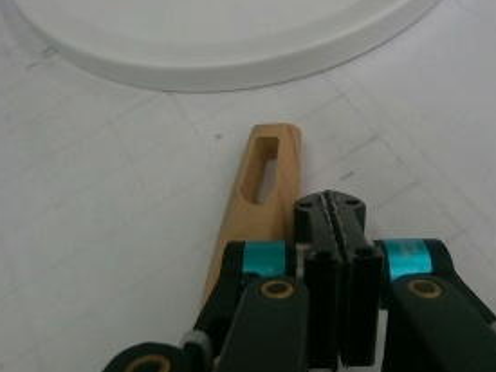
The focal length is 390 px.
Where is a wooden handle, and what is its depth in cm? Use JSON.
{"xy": [253, 188], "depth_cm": 10.3}
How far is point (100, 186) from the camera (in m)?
0.127
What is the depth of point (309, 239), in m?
0.089
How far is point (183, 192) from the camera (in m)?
0.123
